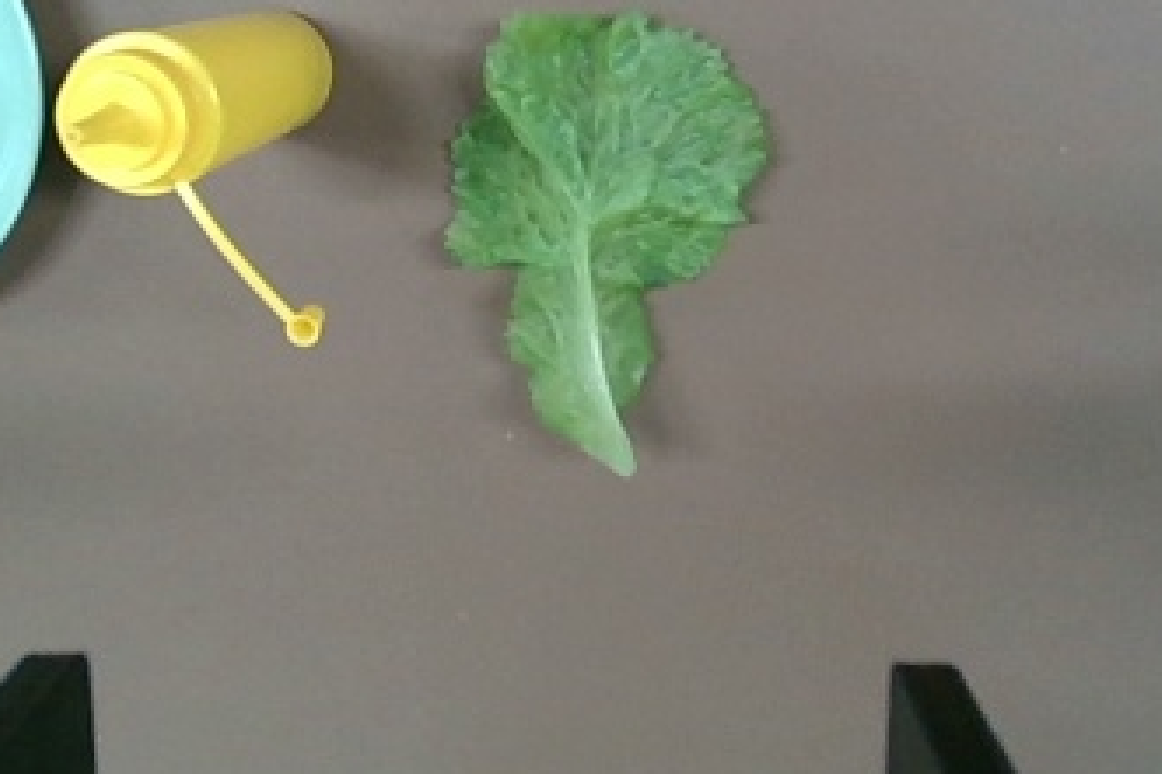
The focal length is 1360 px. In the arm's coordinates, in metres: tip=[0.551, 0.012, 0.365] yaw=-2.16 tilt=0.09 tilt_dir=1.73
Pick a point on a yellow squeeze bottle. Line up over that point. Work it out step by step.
Yellow squeeze bottle: at (159, 106)
Going straight down, the gripper lands at: (616, 199)
Error right in the image ~ -0.122 m
Error up in the image ~ 0.049 m
Image right, in the arm's axes = (cos(yaw), sin(yaw)) = (cos(-2.16), sin(-2.16)) = (-0.556, -0.831)
Image up, in the arm's axes = (-sin(yaw), cos(yaw)) = (0.831, -0.556)
Move = error right * image right + error up * image up = -0.122 * (-0.556, -0.831) + 0.049 * (0.831, -0.556) = (0.109, 0.074) m
Goal = tip + move = (0.551, 0.012) + (0.109, 0.074) = (0.660, 0.086) m
Length of the move = sqrt(0.109**2 + 0.074**2) = 0.132 m
Lined up to begin with (within 0.02 m)? 0.132 >= 0.02, so no
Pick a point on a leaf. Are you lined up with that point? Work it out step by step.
Leaf: at (610, 152)
Going straight down, the gripper lands at: (616, 199)
Error right in the image ~ -0.002 m
Error up in the image ~ 0.018 m
Image right, in the arm's axes = (cos(yaw), sin(yaw)) = (cos(-2.16), sin(-2.16)) = (-0.556, -0.831)
Image up, in the arm's axes = (-sin(yaw), cos(yaw)) = (0.831, -0.556)
Move = error right * image right + error up * image up = -0.002 * (-0.556, -0.831) + 0.018 * (0.831, -0.556) = (0.016, -0.008) m
Goal = tip + move = (0.551, 0.012) + (0.016, -0.008) = (0.567, 0.004) m
Length of the move = sqrt(0.016**2 + (-0.008)**2) = 0.018 m
Lined up (within 0.02 m)? 0.018 < 0.02, so yes
